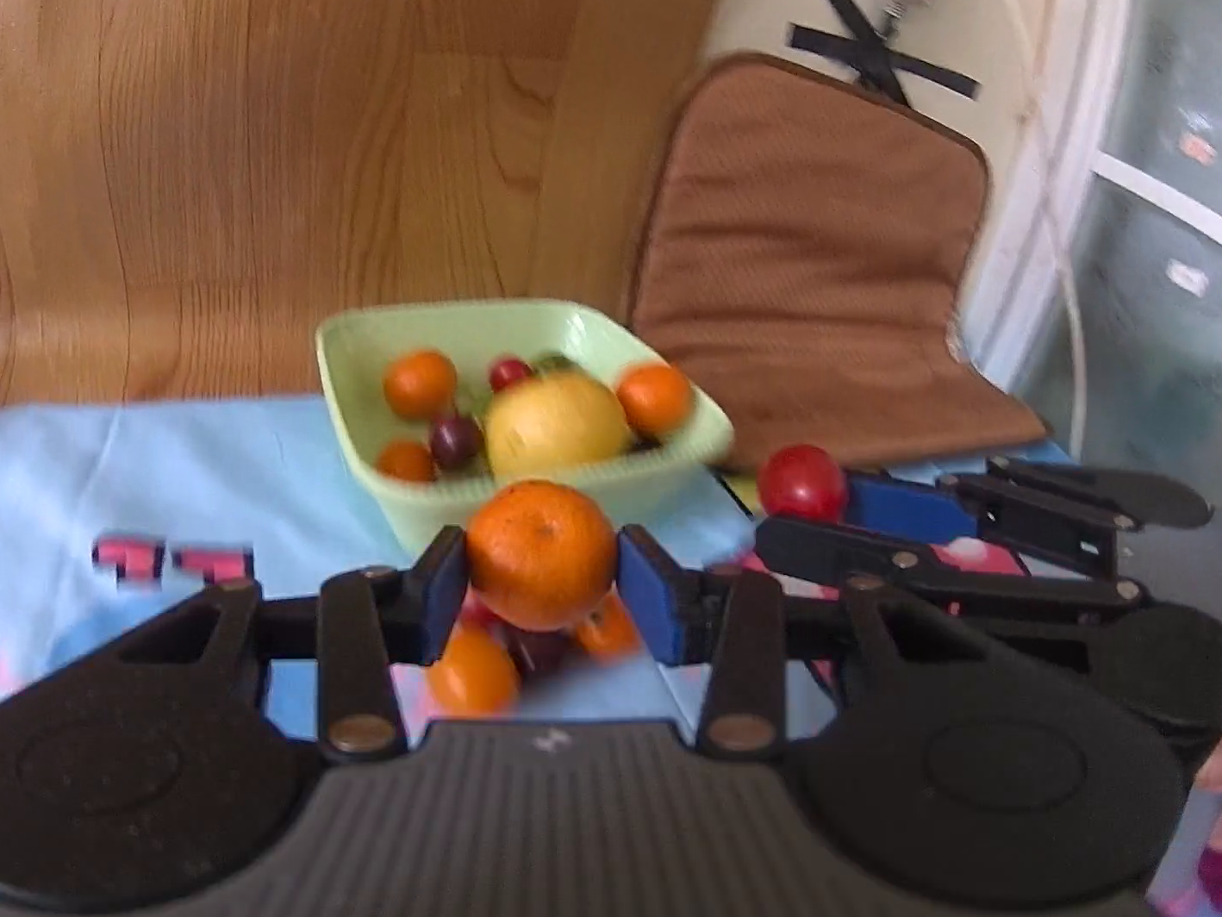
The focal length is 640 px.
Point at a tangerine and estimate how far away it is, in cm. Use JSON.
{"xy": [540, 554], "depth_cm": 14.1}
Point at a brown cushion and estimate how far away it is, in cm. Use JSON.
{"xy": [803, 265], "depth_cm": 46.5}
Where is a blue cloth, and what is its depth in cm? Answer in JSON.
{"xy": [105, 464], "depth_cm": 27.3}
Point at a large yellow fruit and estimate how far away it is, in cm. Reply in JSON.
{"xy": [558, 425], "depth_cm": 26.7}
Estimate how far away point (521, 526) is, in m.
0.14
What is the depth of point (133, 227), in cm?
31.8
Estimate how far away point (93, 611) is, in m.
0.20
